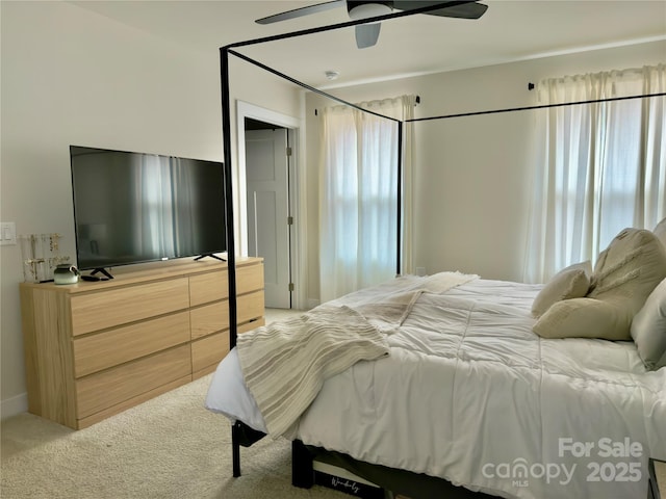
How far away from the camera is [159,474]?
202 cm

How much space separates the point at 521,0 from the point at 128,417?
3.61 metres

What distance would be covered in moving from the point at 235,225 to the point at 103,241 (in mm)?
1592

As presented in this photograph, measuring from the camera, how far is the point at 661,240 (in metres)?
2.23

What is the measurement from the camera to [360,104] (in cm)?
470

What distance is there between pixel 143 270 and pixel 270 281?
240cm

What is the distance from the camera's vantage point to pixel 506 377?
1.51 m

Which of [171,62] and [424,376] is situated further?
[171,62]

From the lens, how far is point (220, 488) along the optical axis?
1912 millimetres

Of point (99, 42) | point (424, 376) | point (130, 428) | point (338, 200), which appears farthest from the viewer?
point (338, 200)

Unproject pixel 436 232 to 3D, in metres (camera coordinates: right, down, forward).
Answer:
(1.07, -0.18, 4.50)

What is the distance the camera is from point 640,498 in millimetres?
1316

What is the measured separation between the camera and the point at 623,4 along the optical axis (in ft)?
9.70

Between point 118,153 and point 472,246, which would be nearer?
point 118,153

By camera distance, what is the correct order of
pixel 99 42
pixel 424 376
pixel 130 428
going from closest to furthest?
pixel 424 376 < pixel 130 428 < pixel 99 42

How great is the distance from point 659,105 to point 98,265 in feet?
14.2

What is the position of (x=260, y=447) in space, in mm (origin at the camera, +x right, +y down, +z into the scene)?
(-372, 1020, 2244)

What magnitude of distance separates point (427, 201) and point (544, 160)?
1142 millimetres

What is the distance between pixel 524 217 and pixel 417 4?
266 centimetres

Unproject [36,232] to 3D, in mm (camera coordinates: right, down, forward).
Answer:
(-1821, -106, 2682)

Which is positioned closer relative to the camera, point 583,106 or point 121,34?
point 121,34

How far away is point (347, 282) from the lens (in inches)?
194

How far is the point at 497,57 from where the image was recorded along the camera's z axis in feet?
13.0
